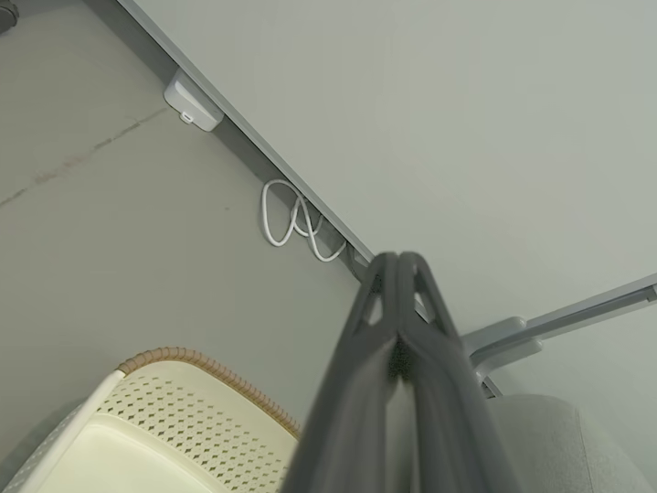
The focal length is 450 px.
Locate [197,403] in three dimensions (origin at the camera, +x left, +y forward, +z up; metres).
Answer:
(0.128, 0.478, -0.158)

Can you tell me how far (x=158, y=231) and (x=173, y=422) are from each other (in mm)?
269

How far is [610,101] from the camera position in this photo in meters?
0.581

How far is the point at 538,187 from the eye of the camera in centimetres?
69.4

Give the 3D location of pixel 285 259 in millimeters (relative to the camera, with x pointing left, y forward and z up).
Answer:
(72, 820, -22)

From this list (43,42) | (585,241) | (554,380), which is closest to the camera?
(43,42)

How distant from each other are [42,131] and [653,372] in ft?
3.853

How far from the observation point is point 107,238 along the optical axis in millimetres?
608

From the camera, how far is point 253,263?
76.3 cm

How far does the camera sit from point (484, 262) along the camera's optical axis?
2.688 ft

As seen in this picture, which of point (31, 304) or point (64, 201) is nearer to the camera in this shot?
point (31, 304)

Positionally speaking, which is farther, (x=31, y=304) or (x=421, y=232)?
(x=421, y=232)

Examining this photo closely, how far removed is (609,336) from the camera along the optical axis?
0.849 metres

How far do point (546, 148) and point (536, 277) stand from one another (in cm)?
27.6

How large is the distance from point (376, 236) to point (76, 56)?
0.542 metres

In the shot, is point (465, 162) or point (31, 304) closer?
point (31, 304)

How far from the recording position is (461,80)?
62.8cm

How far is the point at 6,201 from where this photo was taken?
21.32 inches

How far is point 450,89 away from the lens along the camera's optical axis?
0.640m

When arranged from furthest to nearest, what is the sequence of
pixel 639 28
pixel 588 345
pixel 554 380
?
pixel 554 380
pixel 588 345
pixel 639 28

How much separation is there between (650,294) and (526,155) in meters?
0.393

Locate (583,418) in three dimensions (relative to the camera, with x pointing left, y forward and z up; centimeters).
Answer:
(-38.3, 62.0, -26.3)

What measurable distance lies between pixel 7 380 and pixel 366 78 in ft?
1.834
